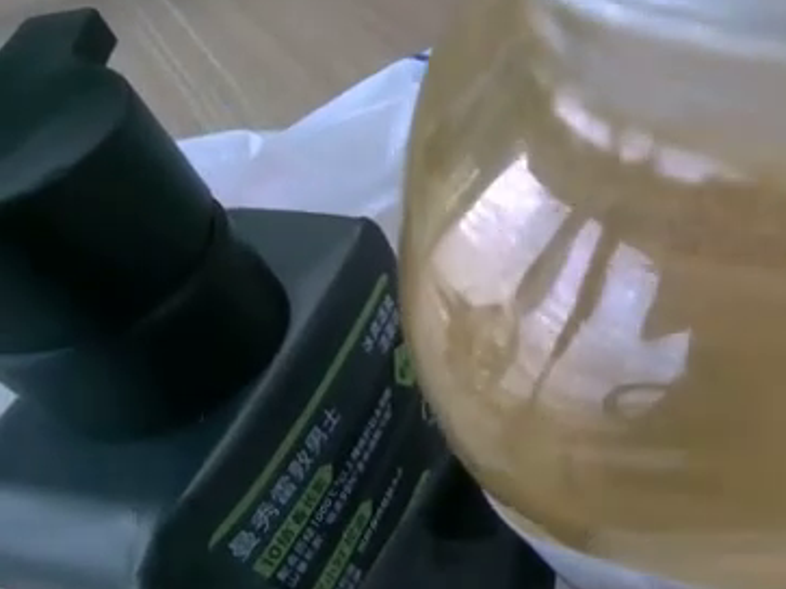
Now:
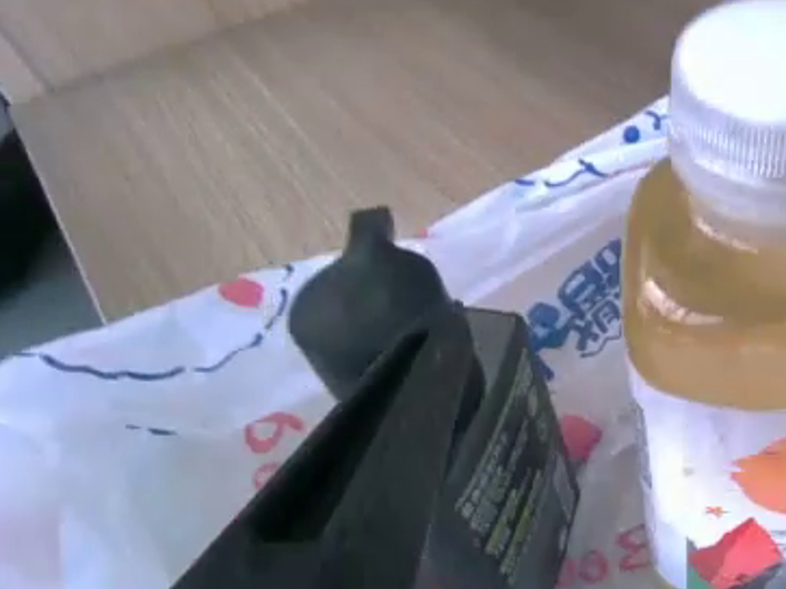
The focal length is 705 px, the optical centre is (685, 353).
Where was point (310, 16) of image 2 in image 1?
out of view
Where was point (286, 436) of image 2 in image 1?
hidden
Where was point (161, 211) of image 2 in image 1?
hidden
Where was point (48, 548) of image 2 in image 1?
out of view
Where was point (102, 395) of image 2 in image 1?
out of view
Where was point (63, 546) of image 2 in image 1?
out of view
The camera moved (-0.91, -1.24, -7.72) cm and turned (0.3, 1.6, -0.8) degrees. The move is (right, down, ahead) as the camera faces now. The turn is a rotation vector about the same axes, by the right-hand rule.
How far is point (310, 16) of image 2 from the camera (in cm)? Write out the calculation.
Match in image 1: out of view, so can't triangulate
Estimated depth ≈ 54.9 cm
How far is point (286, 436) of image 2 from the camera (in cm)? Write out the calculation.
Match in image 1: hidden, so can't triangulate
Estimated depth ≈ 23.2 cm
